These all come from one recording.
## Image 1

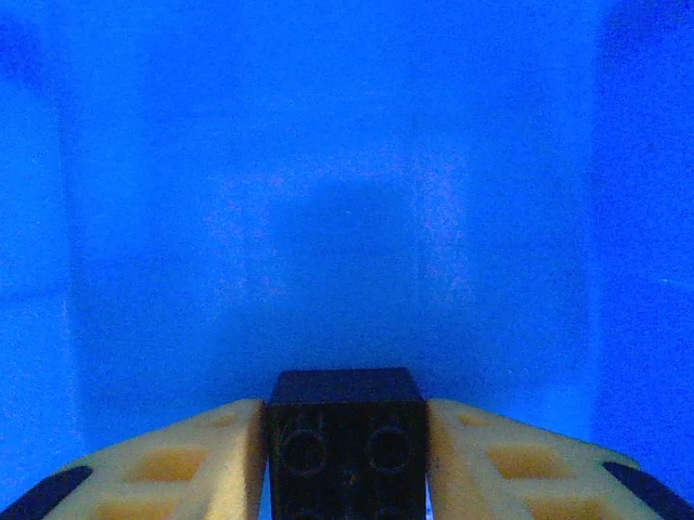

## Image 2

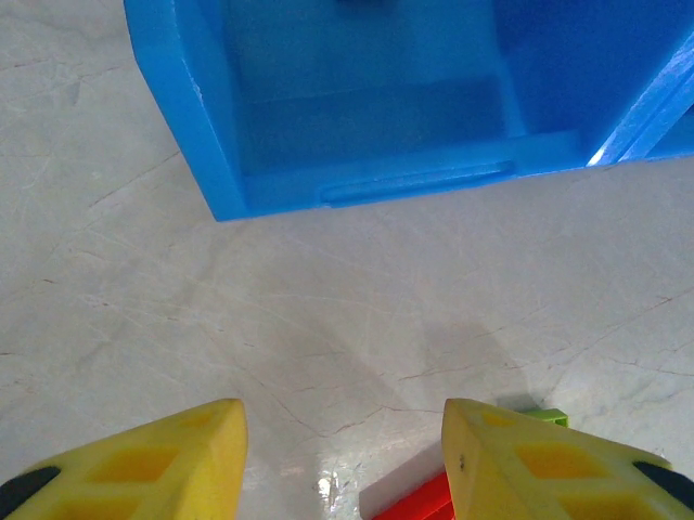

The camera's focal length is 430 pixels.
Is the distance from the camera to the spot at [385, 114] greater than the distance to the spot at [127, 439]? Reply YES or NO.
YES
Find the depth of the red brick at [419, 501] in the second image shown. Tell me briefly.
Somewhere near 0.217 meters.
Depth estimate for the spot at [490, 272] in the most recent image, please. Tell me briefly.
0.220 meters from the camera.
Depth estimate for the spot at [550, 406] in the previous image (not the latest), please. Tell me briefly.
I'd estimate 0.103 meters.
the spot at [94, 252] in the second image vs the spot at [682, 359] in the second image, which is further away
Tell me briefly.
It's the spot at [682, 359] in the second image.
